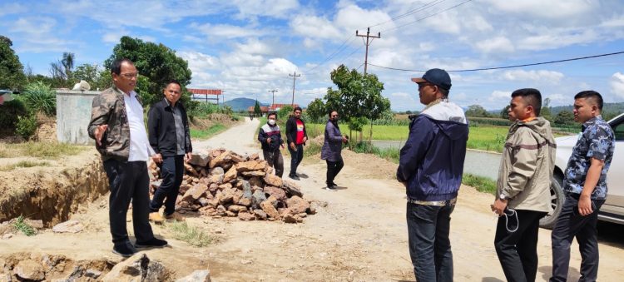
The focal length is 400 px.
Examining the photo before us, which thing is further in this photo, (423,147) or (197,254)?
(197,254)

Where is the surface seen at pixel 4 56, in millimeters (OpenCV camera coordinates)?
(-16187, -4469, 21047)

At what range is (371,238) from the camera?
214 inches

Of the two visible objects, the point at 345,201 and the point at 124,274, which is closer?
the point at 124,274

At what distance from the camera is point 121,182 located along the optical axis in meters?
3.49

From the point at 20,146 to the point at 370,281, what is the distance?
6.87 meters

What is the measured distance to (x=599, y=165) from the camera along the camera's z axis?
3.27 meters

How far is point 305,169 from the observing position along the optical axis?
39.1ft

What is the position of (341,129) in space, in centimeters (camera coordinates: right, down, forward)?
(213, -84, 2881)

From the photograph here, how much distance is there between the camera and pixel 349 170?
1180 cm

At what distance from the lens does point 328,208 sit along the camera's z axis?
720 cm

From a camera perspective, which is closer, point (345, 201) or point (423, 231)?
point (423, 231)

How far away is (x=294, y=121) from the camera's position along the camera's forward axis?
940 centimetres

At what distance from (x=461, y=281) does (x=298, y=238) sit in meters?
2.01

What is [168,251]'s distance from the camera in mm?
3844

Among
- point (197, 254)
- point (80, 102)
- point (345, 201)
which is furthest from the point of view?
point (80, 102)

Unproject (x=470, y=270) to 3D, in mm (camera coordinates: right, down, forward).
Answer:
(1729, 1416, 4359)

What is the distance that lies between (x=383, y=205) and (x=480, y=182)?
11.4 feet

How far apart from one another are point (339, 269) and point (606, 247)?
387 centimetres

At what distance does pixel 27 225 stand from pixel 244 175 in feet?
11.2

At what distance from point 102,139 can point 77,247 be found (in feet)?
3.39

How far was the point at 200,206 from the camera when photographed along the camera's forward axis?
6.25 metres

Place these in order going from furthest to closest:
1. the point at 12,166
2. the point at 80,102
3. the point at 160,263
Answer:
the point at 80,102
the point at 12,166
the point at 160,263
